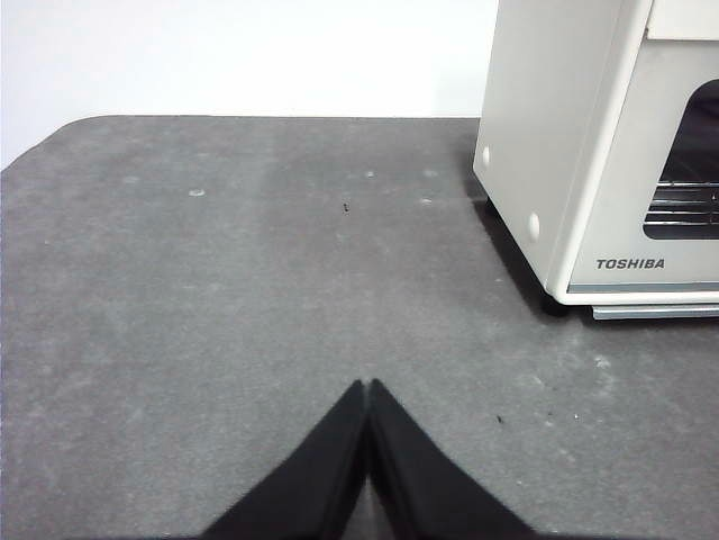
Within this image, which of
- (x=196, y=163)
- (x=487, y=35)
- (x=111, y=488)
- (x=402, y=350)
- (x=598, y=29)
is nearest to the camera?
(x=111, y=488)

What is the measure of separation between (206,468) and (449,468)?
0.193 metres

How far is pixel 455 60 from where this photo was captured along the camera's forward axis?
67.9cm

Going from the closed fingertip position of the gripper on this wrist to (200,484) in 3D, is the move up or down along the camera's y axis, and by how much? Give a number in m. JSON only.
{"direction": "down", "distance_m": 0.067}

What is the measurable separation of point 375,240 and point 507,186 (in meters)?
0.113

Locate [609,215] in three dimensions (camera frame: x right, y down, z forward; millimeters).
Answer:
(132, -30, 281)

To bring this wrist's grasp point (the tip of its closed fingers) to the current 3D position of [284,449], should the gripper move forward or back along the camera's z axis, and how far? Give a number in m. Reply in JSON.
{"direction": "forward", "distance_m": 0.126}

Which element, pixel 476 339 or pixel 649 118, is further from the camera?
pixel 476 339

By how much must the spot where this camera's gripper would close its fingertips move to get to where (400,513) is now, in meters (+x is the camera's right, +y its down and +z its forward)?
(0.004, 0.005, -0.051)

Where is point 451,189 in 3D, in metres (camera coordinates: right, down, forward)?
(0.084, -0.082, 0.517)

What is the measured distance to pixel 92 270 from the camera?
0.375 meters

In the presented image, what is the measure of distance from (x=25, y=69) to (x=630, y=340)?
734mm

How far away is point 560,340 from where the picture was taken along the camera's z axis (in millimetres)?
324

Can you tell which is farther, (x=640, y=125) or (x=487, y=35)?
(x=487, y=35)

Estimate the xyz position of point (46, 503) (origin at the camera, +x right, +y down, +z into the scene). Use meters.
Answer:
(-0.141, 0.102, 0.223)

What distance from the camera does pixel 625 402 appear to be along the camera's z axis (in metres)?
0.283

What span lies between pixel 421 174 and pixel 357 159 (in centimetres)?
8.0

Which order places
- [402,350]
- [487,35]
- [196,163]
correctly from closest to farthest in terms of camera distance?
[402,350] → [196,163] → [487,35]

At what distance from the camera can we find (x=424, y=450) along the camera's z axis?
0.085 m

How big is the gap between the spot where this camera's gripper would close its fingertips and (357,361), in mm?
181

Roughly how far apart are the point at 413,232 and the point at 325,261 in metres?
0.089

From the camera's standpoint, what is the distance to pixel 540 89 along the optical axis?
31.9cm

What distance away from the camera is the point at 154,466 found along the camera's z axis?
0.240 meters

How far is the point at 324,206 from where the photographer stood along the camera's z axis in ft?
1.562

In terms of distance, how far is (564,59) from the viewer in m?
0.286

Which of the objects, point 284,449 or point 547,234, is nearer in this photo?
point 284,449

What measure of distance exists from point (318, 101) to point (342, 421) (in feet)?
2.137
